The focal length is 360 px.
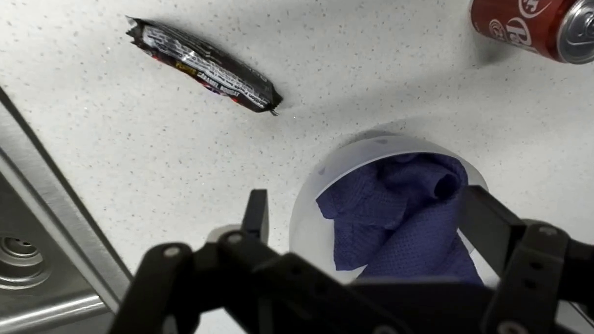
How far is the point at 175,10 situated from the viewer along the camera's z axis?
0.283 metres

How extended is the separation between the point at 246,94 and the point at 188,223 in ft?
0.567

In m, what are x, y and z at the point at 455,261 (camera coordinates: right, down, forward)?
(0.163, 0.098, 0.368)

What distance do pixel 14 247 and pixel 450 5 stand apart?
0.652 meters

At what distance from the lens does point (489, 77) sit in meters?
0.369

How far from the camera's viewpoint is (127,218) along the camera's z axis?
1.240ft

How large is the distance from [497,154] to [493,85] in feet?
0.307

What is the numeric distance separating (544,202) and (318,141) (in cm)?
34.6

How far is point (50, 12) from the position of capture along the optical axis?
0.268m

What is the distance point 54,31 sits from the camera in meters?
0.275

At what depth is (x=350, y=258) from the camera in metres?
0.413

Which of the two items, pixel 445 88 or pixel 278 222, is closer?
pixel 445 88

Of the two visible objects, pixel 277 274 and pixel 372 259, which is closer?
pixel 277 274

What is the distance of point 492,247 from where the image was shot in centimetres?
13.4

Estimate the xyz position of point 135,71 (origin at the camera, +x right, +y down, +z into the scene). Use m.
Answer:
(-0.137, -0.081, 0.302)

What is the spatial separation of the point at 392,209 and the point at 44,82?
32.3cm

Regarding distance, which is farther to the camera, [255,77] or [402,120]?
[402,120]

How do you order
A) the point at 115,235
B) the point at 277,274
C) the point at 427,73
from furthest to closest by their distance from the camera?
the point at 115,235 > the point at 427,73 > the point at 277,274

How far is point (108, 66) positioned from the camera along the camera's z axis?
0.970 feet

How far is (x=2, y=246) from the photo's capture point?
0.529m

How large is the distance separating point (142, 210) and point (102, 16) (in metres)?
0.192

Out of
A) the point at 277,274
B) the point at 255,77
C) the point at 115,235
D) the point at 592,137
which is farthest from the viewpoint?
the point at 592,137

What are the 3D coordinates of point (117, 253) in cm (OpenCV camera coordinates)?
(-20.3, 9.8, 40.4)
